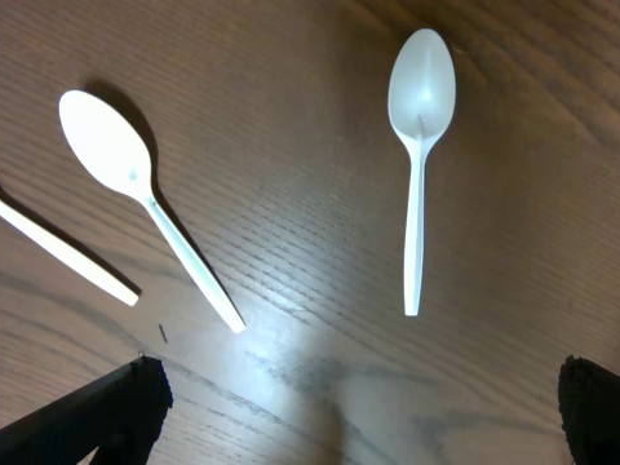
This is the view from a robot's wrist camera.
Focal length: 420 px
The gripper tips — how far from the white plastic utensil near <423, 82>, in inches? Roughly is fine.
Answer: around 7 in
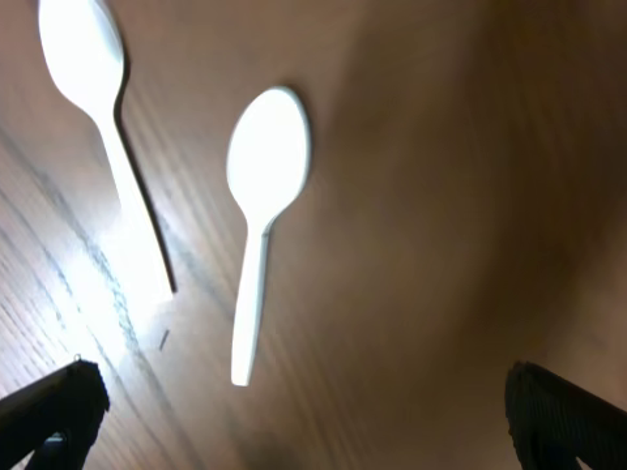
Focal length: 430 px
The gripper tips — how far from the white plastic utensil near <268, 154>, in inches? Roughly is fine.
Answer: around 6 in
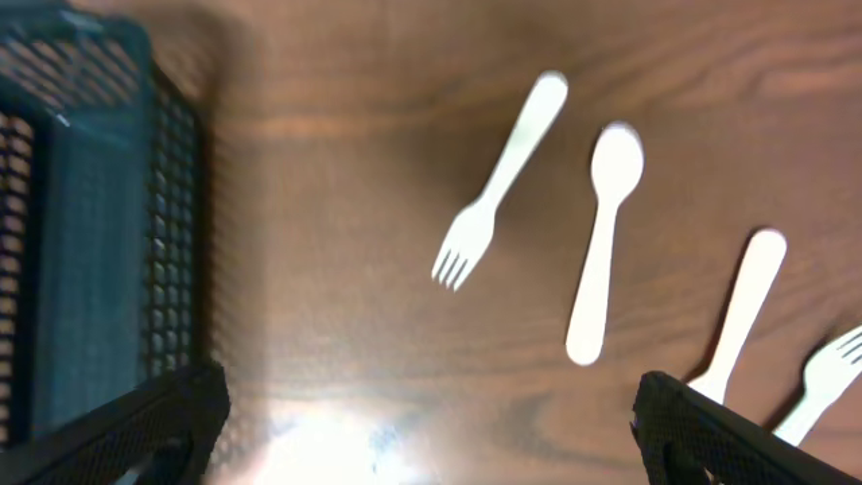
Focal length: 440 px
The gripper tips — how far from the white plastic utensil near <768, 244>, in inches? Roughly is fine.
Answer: around 12 in
